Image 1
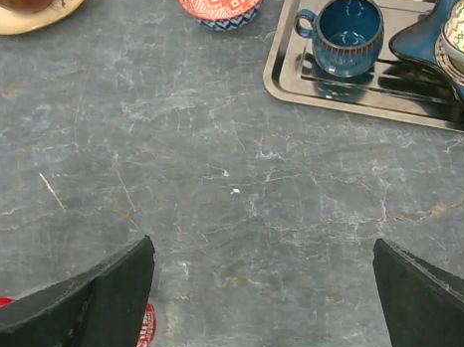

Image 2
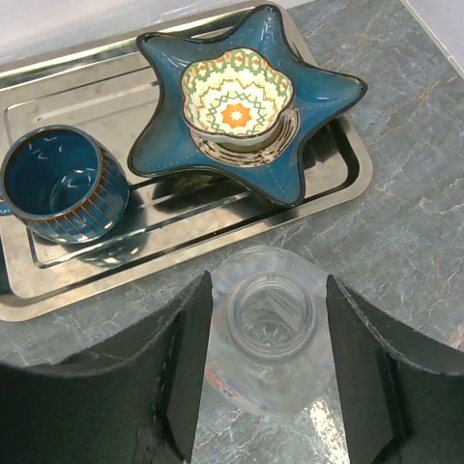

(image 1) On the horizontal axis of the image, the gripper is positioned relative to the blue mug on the left.
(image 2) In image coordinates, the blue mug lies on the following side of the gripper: left.
